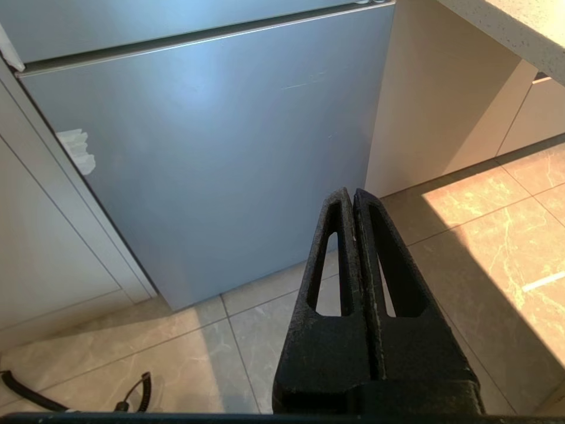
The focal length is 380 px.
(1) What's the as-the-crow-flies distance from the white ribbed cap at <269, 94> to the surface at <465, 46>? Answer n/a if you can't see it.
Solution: n/a
(2) Q: distance between the surface at <535, 107> and the floor tiles at <530, 235>? Answer n/a if you can't see it.
Solution: The straight-line distance between the surface at <535, 107> and the floor tiles at <530, 235> is 17.9 in.
(3) Between the surface at <253, 112> and the surface at <464, 161>, which is further from where the shot was taken?
Solution: When the surface at <464, 161> and the surface at <253, 112> are compared by camera distance, the farther is the surface at <464, 161>.
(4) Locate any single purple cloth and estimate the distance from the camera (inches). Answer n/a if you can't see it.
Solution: n/a
